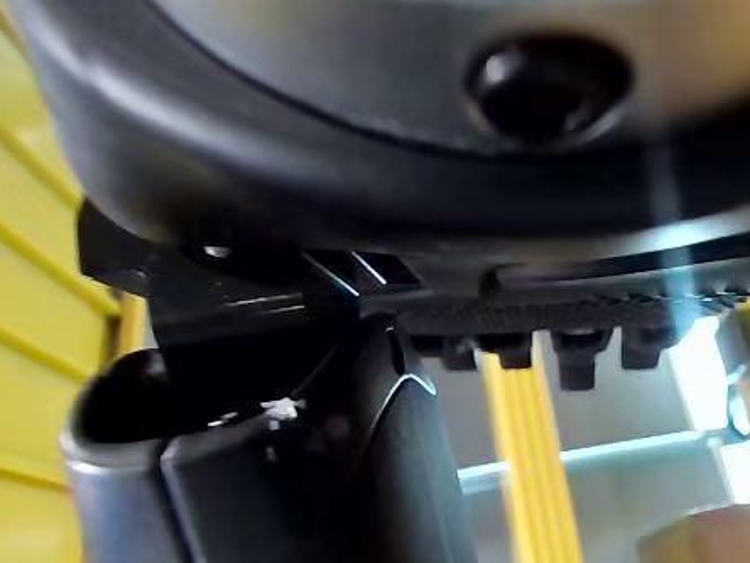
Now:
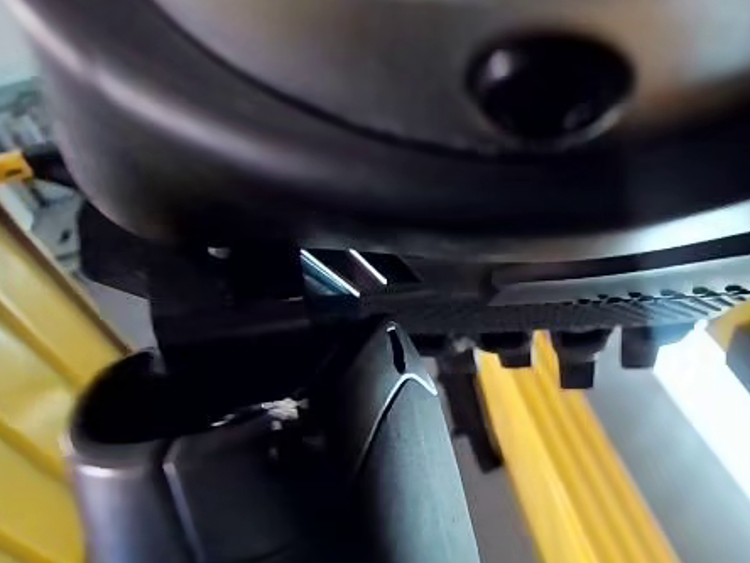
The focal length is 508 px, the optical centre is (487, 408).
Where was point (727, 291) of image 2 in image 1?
on the gripper
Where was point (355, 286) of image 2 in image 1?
on the gripper
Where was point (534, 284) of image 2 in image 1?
on the gripper
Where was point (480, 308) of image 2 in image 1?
on the gripper
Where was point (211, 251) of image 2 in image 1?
on the gripper
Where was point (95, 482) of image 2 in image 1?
on the gripper
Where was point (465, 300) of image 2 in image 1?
on the gripper
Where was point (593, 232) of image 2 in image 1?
on the gripper
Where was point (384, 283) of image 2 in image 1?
on the gripper
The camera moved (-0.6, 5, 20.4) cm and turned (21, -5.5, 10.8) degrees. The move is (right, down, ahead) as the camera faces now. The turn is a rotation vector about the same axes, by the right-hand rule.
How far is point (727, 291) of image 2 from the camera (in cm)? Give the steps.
In image 1: it moves with the camera, so can't triangulate
Depth by eye ≈ 8.2 cm
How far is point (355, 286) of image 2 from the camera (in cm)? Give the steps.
In image 1: it moves with the camera, so can't triangulate
Depth by eye ≈ 7.9 cm
